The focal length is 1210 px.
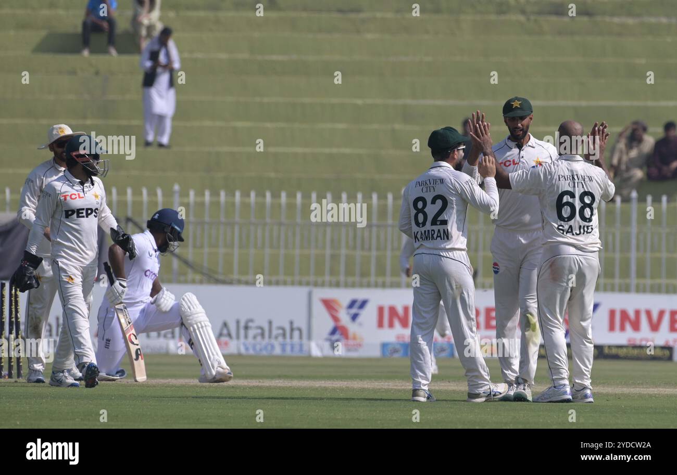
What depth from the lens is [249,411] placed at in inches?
340

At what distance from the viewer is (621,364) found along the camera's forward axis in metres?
18.0

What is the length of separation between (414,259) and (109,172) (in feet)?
48.7

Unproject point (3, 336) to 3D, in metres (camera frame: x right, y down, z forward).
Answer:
(-3.38, 1.00, 12.18)

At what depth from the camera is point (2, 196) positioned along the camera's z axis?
872 inches

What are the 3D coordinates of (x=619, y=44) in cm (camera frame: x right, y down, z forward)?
(643, -441, 2761)

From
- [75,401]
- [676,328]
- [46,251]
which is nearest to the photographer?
[75,401]

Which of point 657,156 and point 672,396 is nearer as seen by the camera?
point 672,396

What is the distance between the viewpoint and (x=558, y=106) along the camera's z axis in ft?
84.9

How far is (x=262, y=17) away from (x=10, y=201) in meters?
8.90

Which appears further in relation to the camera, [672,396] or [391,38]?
[391,38]

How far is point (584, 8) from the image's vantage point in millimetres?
28531

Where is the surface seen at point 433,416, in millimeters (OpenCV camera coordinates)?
(655, 1245, 8375)

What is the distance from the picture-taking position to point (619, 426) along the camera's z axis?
7.88 metres

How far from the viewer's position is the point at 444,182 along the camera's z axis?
962 cm

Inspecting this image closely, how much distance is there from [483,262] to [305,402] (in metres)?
13.0

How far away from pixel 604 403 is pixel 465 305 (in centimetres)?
141

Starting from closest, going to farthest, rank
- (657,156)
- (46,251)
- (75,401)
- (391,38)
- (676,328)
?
(75,401)
(46,251)
(676,328)
(657,156)
(391,38)

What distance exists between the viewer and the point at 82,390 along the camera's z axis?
10.4 metres

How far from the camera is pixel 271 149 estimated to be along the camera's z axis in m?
24.9

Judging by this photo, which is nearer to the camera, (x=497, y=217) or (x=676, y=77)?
(x=497, y=217)

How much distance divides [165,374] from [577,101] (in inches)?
598

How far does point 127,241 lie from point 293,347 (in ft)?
27.4
